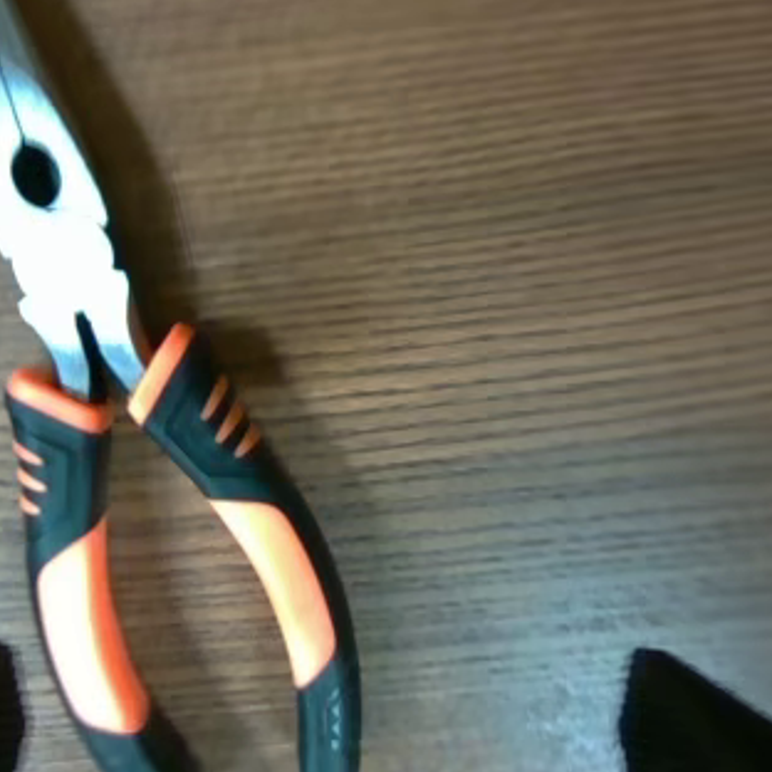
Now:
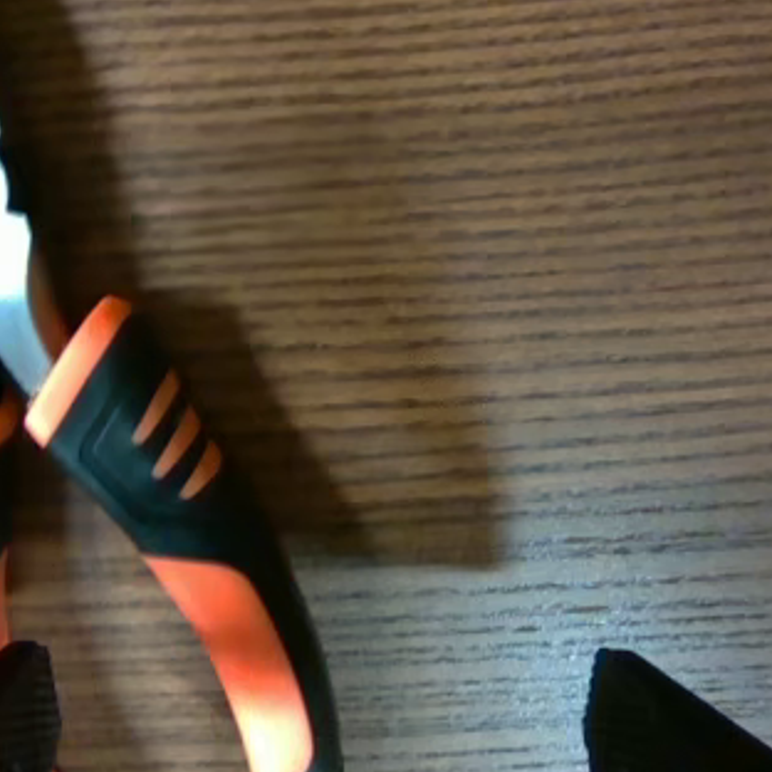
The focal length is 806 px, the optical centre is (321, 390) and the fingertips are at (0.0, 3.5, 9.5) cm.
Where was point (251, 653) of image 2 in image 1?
[290, 577]
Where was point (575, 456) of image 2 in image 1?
[515, 424]
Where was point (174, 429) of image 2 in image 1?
[226, 413]
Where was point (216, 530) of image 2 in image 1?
[259, 484]
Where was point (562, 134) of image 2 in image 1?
[486, 197]
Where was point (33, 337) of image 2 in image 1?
[132, 353]
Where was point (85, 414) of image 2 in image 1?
[168, 402]
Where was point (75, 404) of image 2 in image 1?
[162, 395]
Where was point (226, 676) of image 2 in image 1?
[272, 596]
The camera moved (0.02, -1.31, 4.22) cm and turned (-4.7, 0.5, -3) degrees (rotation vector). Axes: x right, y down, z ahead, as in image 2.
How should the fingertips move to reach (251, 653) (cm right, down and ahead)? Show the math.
In image 1: (290, 577)
Lens distortion: small
Without the rotation = (290, 577) rotated by (4.7, -0.5, 3) degrees = (276, 507)
Parallax in y = 507 - 653 = -146 px
Pixels from centre = 507 - 390 = 117 px
Depth = (focal length * move down - pixels from centre * move ahead) / parallax = (806 * (-1.31) - 117 * 4.22) / (-146) = (-1055.86 - 493.74) / (-146) = -1549.6 / (-146) = 10.6 cm
Right of the camera = (x - centre x) * depth / focal length = (251 - 321) * 10.6 / 806 = -0.9 cm
Down from the camera = (y - centre y) * depth / focal length = (653 - 390) * 10.6 / 806 = 3.5 cm
Offset = (right, down, depth) - fingertips = (-0.9, 3.5, 10.6) - (0.0, 3.5, 9.5) = (-0.9, 0.0, 1.1) cm
Between the fingers? maybe
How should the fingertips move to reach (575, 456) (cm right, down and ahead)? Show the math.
In image 1: (515, 424)
Lens distortion: small
Without the rotation = (515, 424) rotated by (4.7, -0.5, 3) degrees = (507, 368)
Parallax in y = 368 - 456 = -88 px
Pixels from centre = 368 - 390 = -22 px
Depth = (focal length * move down - pixels from centre * move ahead) / parallax = (806 * (-1.31) - (-22) * 4.22) / (-88) = (-1055.86 - (-92.84)) / (-88) = -963.02 / (-88) = 10.9 cm
Right of the camera = (x - centre x) * depth / focal length = (575 - 321) * 10.9 / 806 = 3.4 cm
Down from the camera = (y - centre y) * depth / focal length = (456 - 390) * 10.9 / 806 = 0.9 cm
Offset = (right, down, depth) - fingertips = (3.4, 0.9, 10.9) - (0.0, 3.5, 9.5) = (3.4, -2.6, 1.4) cm
Between the fingers? no
